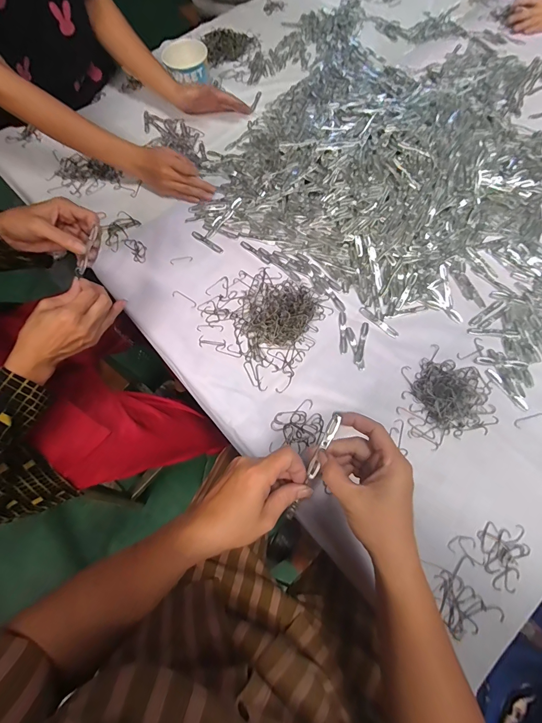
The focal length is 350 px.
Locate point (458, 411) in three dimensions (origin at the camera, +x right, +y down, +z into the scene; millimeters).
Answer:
(249, 66, 458)

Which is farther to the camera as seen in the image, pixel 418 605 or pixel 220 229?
pixel 220 229

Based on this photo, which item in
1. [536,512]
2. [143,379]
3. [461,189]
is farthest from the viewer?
[143,379]

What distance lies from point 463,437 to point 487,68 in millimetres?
810

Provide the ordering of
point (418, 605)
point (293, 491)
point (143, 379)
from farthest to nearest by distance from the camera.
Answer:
point (143, 379)
point (293, 491)
point (418, 605)

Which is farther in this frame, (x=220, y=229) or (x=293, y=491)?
(x=220, y=229)

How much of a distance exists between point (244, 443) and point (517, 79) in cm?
93.1

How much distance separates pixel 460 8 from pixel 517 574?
3.995ft

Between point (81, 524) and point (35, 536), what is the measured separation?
5.14 inches

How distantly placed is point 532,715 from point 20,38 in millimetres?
1258

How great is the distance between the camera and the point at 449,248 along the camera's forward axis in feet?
1.83

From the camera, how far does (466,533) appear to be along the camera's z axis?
410 millimetres

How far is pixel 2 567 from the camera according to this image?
3.363 feet

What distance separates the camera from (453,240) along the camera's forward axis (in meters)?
0.56

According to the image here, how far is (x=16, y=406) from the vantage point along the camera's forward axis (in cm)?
41.6

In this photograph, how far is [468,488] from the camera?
1.425ft

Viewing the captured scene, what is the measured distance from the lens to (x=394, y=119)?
0.59m

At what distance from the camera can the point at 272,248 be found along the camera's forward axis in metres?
0.59

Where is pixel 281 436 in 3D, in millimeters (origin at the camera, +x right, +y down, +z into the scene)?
(14, 102, 466)

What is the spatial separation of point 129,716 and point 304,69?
1.07m

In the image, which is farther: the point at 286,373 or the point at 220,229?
the point at 220,229

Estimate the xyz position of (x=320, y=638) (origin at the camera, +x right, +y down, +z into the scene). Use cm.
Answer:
(6.2, 34.4, 42.9)

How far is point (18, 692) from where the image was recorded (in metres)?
0.23
